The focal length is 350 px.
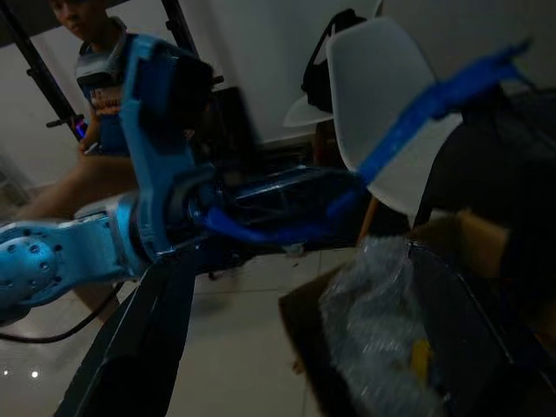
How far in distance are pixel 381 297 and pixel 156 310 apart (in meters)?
0.375

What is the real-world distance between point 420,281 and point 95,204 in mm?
209

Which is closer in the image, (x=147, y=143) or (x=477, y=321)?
(x=477, y=321)

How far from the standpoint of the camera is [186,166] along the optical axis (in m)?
0.197

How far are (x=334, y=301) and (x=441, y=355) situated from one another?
34.6 centimetres

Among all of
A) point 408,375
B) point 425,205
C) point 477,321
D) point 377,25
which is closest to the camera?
point 477,321

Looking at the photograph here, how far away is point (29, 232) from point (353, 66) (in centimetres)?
86.9

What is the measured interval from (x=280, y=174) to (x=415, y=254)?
0.266 ft

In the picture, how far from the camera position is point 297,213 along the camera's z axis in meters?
0.168

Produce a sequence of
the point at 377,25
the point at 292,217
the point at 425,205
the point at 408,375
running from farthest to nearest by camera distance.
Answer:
the point at 377,25 > the point at 425,205 > the point at 408,375 > the point at 292,217

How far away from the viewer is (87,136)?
1.195 meters

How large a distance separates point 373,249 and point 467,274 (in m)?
0.359

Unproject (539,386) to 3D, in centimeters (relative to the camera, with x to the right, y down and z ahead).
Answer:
(4.7, 3.3, 6.3)

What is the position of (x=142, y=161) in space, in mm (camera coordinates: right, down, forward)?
(-68, -21, 180)

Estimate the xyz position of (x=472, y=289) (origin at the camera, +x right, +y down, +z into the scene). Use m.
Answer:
(0.043, 0.019, 0.078)

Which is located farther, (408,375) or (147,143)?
(408,375)

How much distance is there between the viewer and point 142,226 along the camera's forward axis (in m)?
0.184

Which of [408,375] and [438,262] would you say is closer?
[438,262]

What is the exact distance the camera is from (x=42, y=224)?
224 mm

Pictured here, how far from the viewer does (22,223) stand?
0.726 ft

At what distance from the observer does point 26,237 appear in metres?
0.217

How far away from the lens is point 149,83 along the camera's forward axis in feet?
0.589

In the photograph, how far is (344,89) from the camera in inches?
36.24
